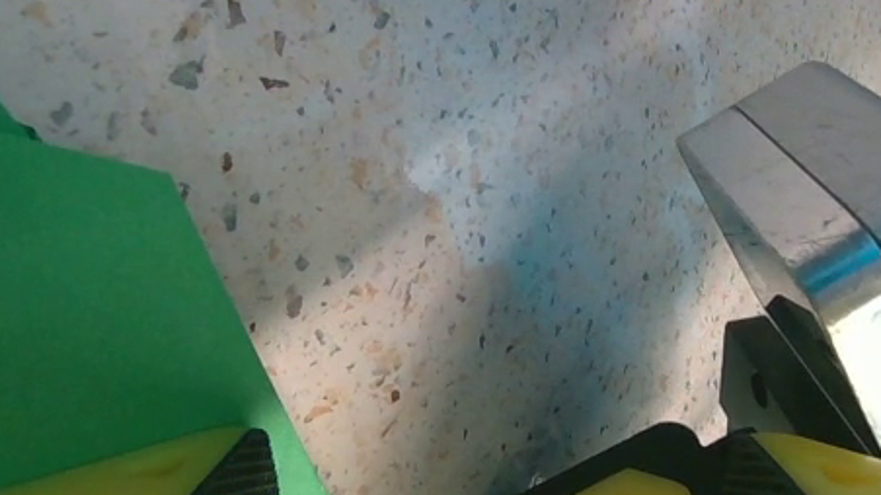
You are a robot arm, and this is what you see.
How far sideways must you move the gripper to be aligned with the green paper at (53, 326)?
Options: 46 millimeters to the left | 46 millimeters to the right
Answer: 46 millimeters to the left
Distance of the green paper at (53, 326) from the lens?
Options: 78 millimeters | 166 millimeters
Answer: 78 millimeters
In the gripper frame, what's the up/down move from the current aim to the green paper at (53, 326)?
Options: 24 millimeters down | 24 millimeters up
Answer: 24 millimeters up
